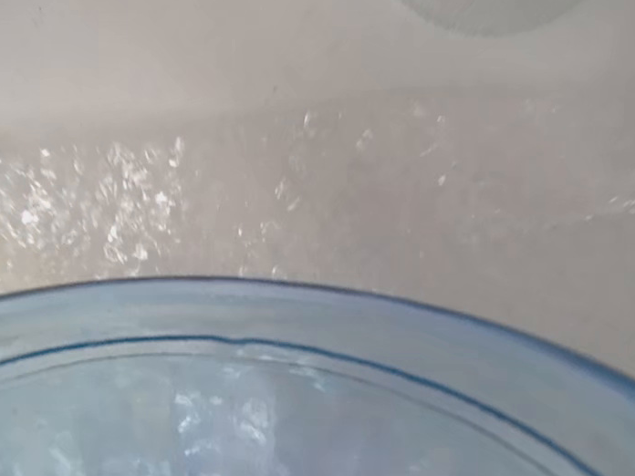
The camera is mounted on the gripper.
Tell me if point 8,157 is farther away than point 449,41.
Answer: No.
Could you estimate how far point 261,1 is from the camera? (Unit: cm)
Answer: ~22.5 cm.
From the camera, how far is point 0,212? (Unit: cm)
Answer: ~18.5 cm.
How far away from the viewer does point 198,69 sit? (Unit: cm)
Answer: ~21.4 cm.
Give me the depth of point 53,94. (Unit: cm)
Answer: ~19.8 cm.
What depth does the camera see point 205,210 at? (Unit: cm)
Answer: ~20.6 cm.
